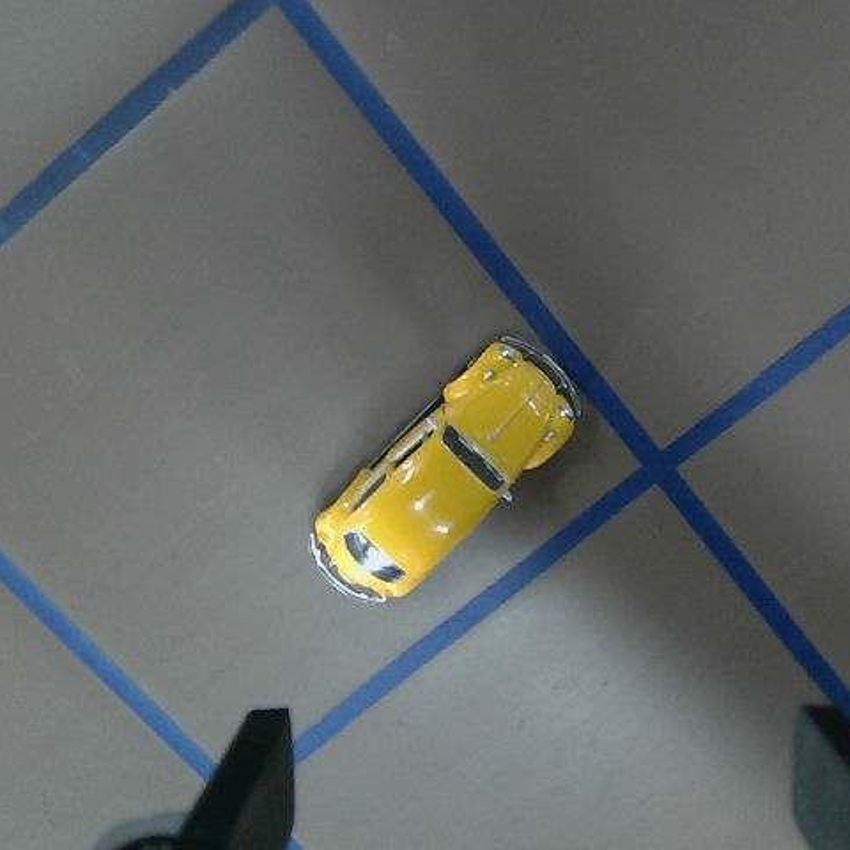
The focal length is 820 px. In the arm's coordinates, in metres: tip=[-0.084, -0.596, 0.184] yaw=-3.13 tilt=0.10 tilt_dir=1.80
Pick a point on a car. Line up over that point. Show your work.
Car: pixel (509, 411)
Where the gripper would land: (508, 496)
Offset right in the image ≈ 0.000 m
Offset up in the image ≈ 0.031 m
Image right, in the arm's axes = (cos(yaw), sin(yaw)) = (cos(-3.13), sin(-3.13)) = (-1.000, -0.012)
Image up, in the arm's axes = (-sin(yaw), cos(yaw)) = (0.012, -1.000)
Move = offset right · image right + offset up · image up = 0.000 · (-1.000, -0.012) + 0.031 · (0.012, -1.000) = (0.000, -0.031) m
New position = tip + move = (-0.084, -0.596) + (0.000, -0.031) = (-0.084, -0.627) m
Length of the move = √(0.000² + (-0.031)²) = 0.031 m
Lined up already (within 0.02 m)? 0.031 ≥ 0.02, so no
